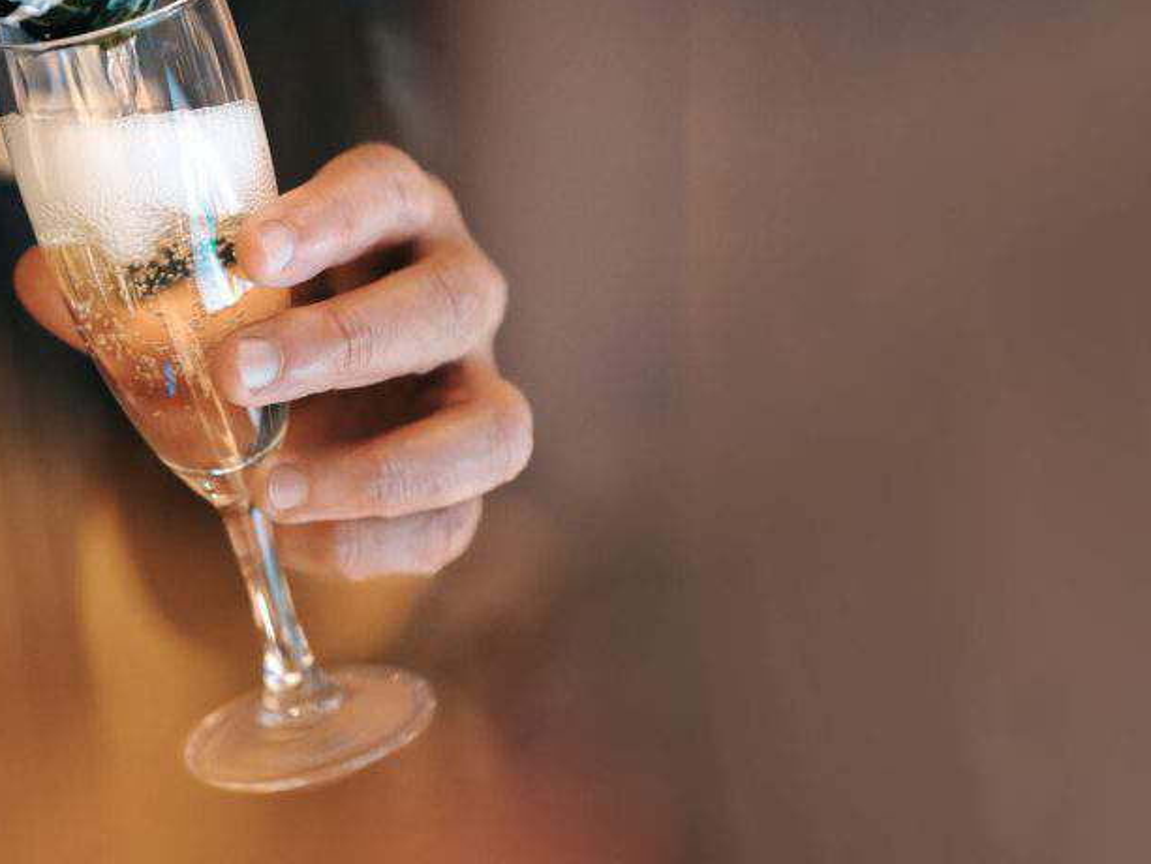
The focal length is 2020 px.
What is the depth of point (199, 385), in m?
0.474
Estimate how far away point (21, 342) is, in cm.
68.3
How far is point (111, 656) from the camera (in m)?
0.548
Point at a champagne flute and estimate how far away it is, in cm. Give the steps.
Pixel: (158, 318)
Endpoints: (102, 30), (316, 780)
Span in the image = sqrt((316 - 102)^2 + (780 - 30)^2) = 780 px
Real span: about 18.0 cm
Depth = focal length * real span / span in the image = 2020 * 18.0 / 780 = 46.6 cm
